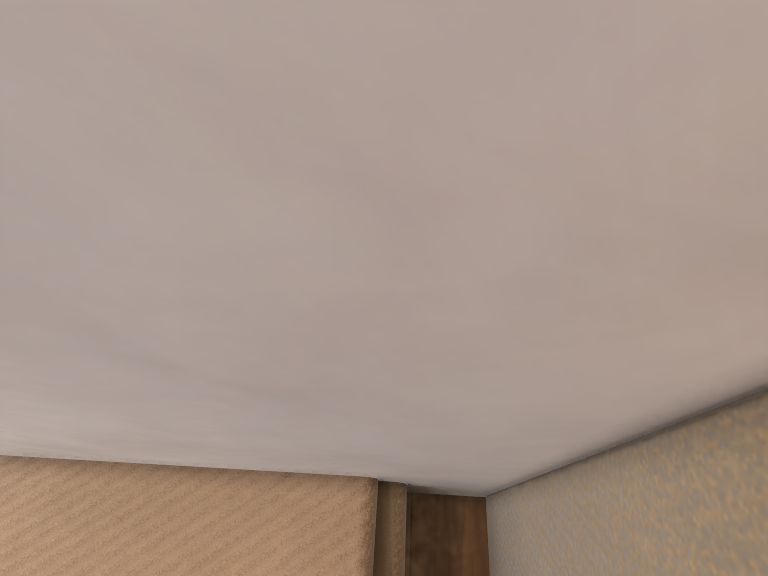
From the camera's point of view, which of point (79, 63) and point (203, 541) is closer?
point (79, 63)

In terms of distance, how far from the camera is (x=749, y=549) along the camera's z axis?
304 mm

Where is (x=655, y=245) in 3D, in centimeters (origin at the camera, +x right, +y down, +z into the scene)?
(10.5, -1.6, 16.7)

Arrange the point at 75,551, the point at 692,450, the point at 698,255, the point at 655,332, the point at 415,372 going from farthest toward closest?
the point at 75,551
the point at 692,450
the point at 415,372
the point at 655,332
the point at 698,255

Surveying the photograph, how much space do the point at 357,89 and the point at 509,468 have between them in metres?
0.751

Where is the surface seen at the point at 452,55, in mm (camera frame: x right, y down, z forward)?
(17, -57, 105)

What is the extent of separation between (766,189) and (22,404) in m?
0.673

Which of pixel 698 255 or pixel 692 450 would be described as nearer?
pixel 698 255

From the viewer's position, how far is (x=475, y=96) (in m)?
0.114

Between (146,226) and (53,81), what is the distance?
0.066m

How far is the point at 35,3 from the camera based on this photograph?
10.0 cm

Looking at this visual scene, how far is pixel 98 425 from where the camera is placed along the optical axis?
1.948ft

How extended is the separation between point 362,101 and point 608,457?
0.545 metres

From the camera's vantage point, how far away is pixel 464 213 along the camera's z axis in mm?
156

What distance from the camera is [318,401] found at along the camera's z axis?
16.07 inches

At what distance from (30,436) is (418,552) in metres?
1.019

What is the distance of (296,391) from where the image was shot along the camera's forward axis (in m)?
0.381

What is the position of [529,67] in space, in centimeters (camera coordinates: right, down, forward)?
(3.6, -5.5, 10.6)

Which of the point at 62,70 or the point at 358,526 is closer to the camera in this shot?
the point at 62,70

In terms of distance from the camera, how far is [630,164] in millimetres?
132

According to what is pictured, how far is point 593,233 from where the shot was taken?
0.532 ft

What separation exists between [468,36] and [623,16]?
0.110ft

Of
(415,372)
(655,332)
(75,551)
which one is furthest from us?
(75,551)
